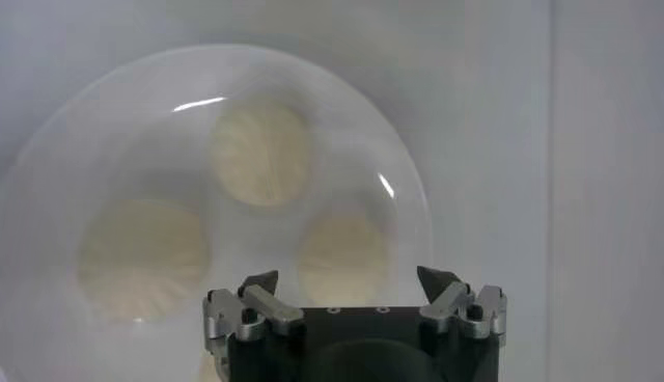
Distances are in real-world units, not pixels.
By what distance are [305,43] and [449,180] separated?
0.20m

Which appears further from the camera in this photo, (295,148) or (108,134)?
(295,148)

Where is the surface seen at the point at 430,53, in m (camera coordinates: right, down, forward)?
(0.101, -0.152, 0.359)

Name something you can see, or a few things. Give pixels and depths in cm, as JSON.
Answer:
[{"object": "plate", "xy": [63, 156], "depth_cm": 22.2}]

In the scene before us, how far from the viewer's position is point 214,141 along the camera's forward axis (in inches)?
10.48

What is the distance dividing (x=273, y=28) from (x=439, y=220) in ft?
0.79

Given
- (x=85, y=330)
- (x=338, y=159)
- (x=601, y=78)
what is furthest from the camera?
(x=601, y=78)

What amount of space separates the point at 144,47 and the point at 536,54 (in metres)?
0.43

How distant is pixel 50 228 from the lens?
0.22 metres

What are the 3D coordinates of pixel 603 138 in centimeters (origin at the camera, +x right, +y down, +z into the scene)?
(34.9, -7.6, 43.9)

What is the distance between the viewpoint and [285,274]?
287 mm

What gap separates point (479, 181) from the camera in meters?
0.38

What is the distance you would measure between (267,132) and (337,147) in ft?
0.21

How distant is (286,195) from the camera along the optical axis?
11.41 inches

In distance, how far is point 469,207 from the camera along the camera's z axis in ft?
1.22

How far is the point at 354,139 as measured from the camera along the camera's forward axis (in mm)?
303

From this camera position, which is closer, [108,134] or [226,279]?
[108,134]

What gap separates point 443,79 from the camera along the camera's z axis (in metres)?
0.36
